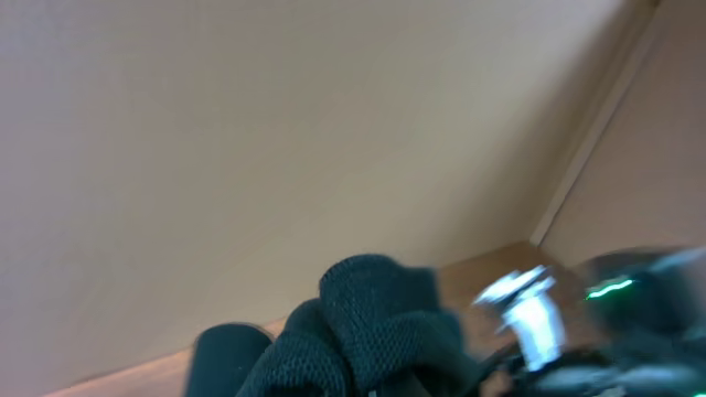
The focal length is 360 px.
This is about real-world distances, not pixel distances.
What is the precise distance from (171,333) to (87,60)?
1.564 feet

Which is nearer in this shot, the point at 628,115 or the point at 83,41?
the point at 83,41

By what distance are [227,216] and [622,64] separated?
33.99 inches

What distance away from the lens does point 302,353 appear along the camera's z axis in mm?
71

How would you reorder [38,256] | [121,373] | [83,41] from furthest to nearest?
[121,373] → [38,256] → [83,41]

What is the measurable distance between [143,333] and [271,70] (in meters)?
0.50

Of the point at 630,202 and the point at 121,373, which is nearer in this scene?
the point at 121,373

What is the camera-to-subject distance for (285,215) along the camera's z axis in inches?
23.67

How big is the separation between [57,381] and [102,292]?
208 millimetres

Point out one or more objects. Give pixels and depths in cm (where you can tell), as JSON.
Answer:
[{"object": "plain beige wall", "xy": [277, 132], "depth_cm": 50.9}, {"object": "black shirt", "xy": [370, 321]}, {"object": "silver cylinder", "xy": [530, 314], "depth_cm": 32.5}, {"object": "green light", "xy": [609, 289], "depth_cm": 26.9}]

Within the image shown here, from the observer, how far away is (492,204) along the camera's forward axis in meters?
0.85

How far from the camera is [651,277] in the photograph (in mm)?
253

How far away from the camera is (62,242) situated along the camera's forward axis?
0.47m

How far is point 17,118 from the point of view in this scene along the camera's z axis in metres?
0.37

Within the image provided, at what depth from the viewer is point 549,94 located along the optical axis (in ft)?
2.36

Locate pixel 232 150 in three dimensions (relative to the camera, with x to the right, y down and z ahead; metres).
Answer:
(-0.168, -0.068, 0.495)

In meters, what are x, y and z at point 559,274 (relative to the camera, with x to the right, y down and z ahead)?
(0.549, 0.199, 0.948)

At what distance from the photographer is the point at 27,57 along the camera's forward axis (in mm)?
349
